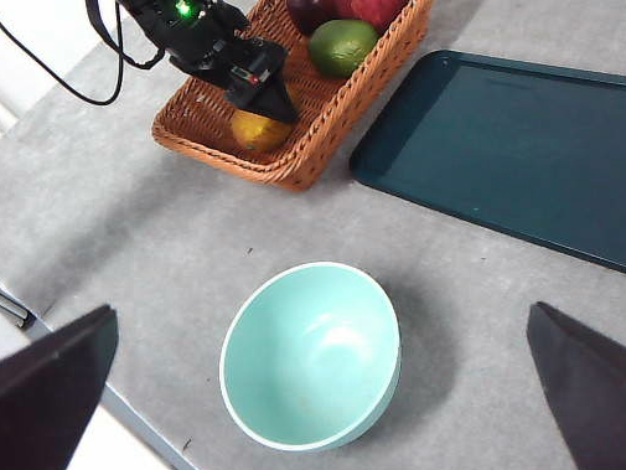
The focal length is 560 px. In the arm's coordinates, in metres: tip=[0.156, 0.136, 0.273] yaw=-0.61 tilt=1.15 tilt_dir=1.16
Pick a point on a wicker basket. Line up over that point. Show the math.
Wicker basket: pixel (324, 127)
Going straight down, the gripper lands: below the image
Gap right in the image ≈ -0.074 m
Gap up in the image ≈ 0.281 m
Image right, in the arm's axes = (cos(yaw), sin(yaw)) = (cos(-0.61), sin(-0.61)) = (0.820, -0.573)
Image up, in the arm's axes = (-sin(yaw), cos(yaw)) = (0.573, 0.820)
Move = gap right · image right + gap up · image up = -0.074 · (0.820, -0.573) + 0.281 · (0.573, 0.820) = (0.100, 0.273) m
Goal = tip + move = (0.156, 0.136) + (0.100, 0.273) = (0.256, 0.409) m
Length of the move = √(0.100² + 0.273²) = 0.291 m
Already lined up (within 0.02 m)? 0.291 ≥ 0.02, so no
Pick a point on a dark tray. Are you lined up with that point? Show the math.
Dark tray: pixel (536, 159)
Going straight down, the gripper lands: below the image
Gap right in the image ≈ 0.075 m
Gap up in the image ≈ 0.245 m
Image right, in the arm's axes = (cos(yaw), sin(yaw)) = (cos(-0.61), sin(-0.61)) = (0.820, -0.573)
Image up, in the arm's axes = (-sin(yaw), cos(yaw)) = (0.573, 0.820)
Move = gap right · image right + gap up · image up = 0.075 · (0.820, -0.573) + 0.245 · (0.573, 0.820) = (0.202, 0.158) m
Goal = tip + move = (0.156, 0.136) + (0.202, 0.158) = (0.358, 0.294) m
Length of the move = √(0.202² + 0.158²) = 0.256 m
Lined up (within 0.02 m)? 0.256 ≥ 0.02, so no
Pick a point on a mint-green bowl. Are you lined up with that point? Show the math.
Mint-green bowl: pixel (310, 356)
Going straight down, the gripper lands: below the image
Gap right in the image ≈ -0.116 m
Gap up in the image ≈ 0.122 m
Image right, in the arm's axes = (cos(yaw), sin(yaw)) = (cos(-0.61), sin(-0.61)) = (0.820, -0.573)
Image up, in the arm's axes = (-sin(yaw), cos(yaw)) = (0.573, 0.820)
Move = gap right · image right + gap up · image up = -0.116 · (0.820, -0.573) + 0.122 · (0.573, 0.820) = (-0.025, 0.167) m
Goal = tip + move = (0.156, 0.136) + (-0.025, 0.167) = (0.131, 0.303) m
Length of the move = √((-0.025)² + 0.167²) = 0.169 m
Lined up (within 0.02 m)? 0.169 ≥ 0.02, so no
